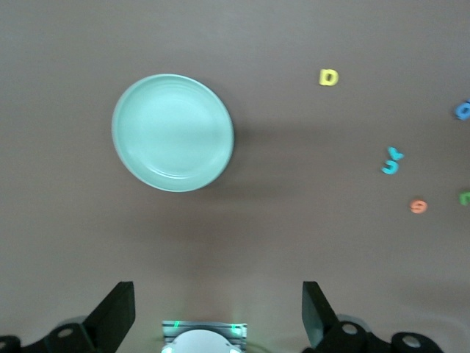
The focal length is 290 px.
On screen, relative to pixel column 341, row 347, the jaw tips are higher.
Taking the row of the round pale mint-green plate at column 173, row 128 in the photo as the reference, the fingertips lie below it.
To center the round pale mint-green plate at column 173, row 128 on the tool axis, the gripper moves 10cm left and 12cm up.
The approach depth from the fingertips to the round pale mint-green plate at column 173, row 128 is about 33cm.
